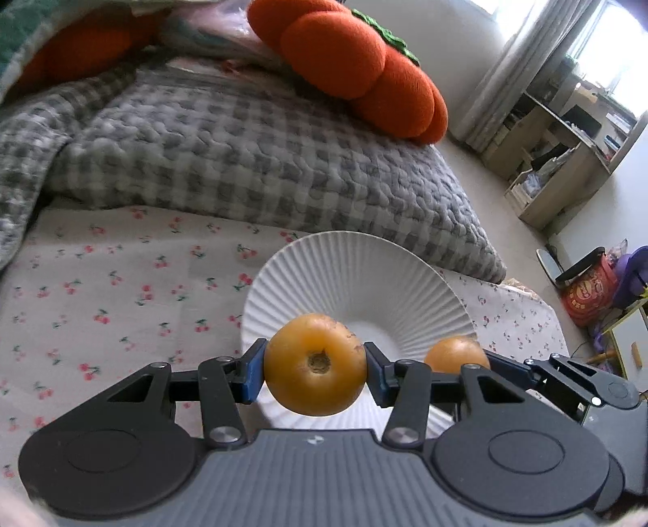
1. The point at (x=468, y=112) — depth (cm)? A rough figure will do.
175 centimetres
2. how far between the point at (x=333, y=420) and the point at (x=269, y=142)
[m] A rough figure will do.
0.26 metres
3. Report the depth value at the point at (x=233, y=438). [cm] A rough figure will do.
6 centimetres
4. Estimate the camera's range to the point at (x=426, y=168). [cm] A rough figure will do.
37 centimetres
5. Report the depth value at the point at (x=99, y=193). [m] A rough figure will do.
0.23 metres
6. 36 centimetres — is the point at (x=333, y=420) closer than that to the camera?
yes
